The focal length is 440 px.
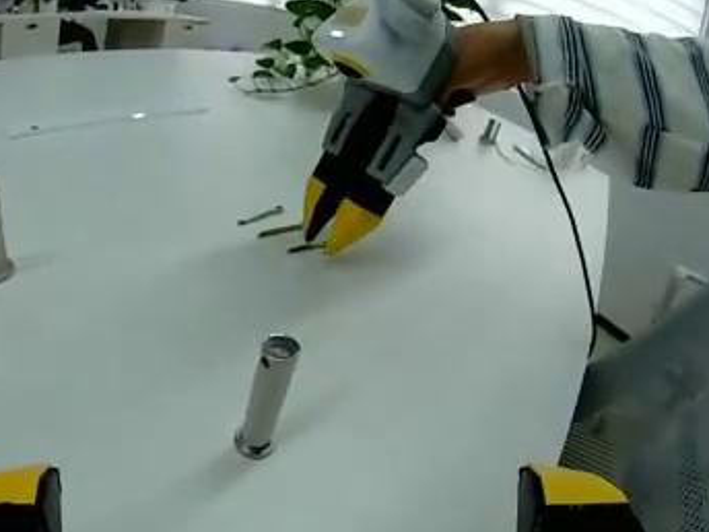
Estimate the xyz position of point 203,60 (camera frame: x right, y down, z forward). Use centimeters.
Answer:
(-36.6, -52.9, 97.4)

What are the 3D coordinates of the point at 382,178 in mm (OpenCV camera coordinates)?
(19, -58, 286)

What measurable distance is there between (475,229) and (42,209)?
1.424 feet

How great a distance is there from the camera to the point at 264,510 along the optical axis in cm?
15.4

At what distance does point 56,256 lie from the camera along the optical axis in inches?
9.16

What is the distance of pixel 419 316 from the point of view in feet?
1.000

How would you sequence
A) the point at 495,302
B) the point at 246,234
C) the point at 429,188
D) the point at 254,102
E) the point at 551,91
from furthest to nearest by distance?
1. the point at 254,102
2. the point at 429,188
3. the point at 495,302
4. the point at 246,234
5. the point at 551,91

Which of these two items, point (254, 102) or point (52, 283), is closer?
point (52, 283)

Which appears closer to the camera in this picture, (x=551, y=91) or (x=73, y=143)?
(x=551, y=91)

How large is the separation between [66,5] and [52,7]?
14.7 centimetres

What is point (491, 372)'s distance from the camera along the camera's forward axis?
27.9cm

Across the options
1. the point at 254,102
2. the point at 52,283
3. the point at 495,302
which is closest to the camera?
the point at 52,283

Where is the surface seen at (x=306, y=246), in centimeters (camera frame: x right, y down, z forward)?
(-3.7, -1.5, 33.5)

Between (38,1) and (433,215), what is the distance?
10.729ft

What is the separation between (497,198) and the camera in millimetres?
631

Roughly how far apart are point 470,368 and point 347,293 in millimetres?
98

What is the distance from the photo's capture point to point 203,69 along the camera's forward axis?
86.8 centimetres

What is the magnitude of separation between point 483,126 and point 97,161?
3.925ft

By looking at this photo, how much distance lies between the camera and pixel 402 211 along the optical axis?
46.0 centimetres

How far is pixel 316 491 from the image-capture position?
169 millimetres

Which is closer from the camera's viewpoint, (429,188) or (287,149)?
(287,149)

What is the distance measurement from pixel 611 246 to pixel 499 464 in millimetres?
2284

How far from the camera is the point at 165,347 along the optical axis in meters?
0.207
